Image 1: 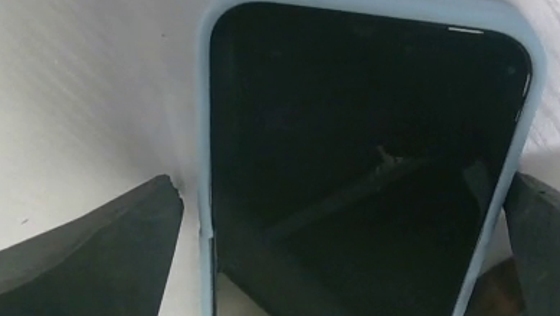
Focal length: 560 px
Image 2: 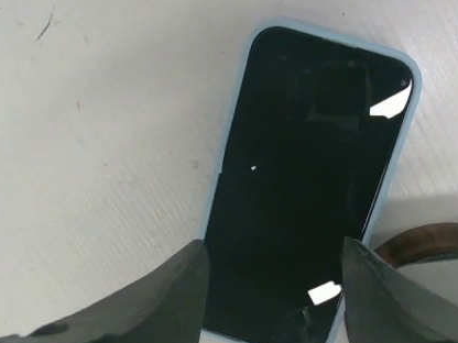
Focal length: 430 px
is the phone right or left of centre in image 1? Right
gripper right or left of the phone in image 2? Left
